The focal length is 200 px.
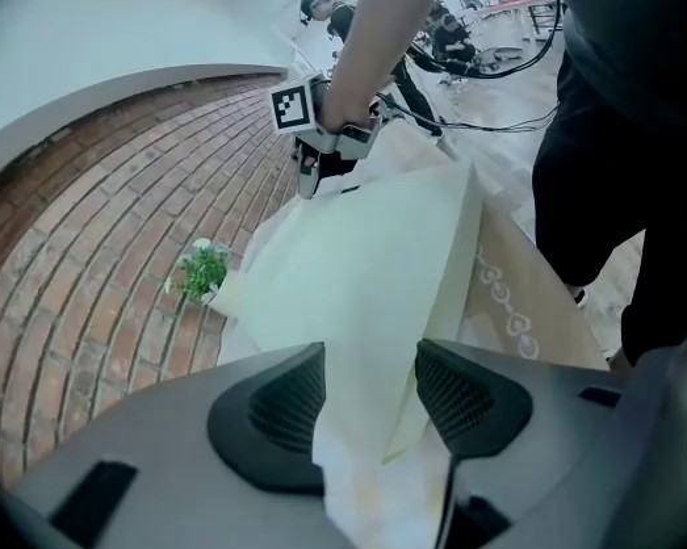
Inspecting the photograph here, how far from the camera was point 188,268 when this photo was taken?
1.321 ft

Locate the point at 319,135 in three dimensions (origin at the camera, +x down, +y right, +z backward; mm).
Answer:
(-188, -37, -234)

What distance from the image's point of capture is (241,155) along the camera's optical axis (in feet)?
2.56

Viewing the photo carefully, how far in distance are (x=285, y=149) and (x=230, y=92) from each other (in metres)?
0.51

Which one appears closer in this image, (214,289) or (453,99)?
(214,289)

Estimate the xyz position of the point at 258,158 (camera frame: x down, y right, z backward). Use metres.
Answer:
(-0.572, -0.447, -0.877)

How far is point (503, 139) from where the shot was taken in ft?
3.15

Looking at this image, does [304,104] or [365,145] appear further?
[365,145]

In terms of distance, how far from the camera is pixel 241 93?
0.94m

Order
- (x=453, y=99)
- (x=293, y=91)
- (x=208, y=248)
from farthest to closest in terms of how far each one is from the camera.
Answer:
(x=453, y=99) → (x=208, y=248) → (x=293, y=91)

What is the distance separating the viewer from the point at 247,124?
89.8 cm

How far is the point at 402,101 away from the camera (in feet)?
2.86

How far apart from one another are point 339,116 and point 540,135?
1616mm

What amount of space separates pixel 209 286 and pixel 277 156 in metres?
0.95

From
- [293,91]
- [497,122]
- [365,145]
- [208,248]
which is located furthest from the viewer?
[497,122]

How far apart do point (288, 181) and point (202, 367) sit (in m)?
0.95

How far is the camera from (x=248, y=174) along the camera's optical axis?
2.579 ft

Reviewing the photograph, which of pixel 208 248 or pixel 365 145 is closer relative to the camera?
pixel 365 145

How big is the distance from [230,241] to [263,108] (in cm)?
120.1

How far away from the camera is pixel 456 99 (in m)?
1.48

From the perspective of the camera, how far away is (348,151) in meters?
0.27

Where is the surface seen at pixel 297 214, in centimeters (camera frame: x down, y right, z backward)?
(-11.0, -8.8, -36.0)

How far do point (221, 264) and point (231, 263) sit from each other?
182 mm
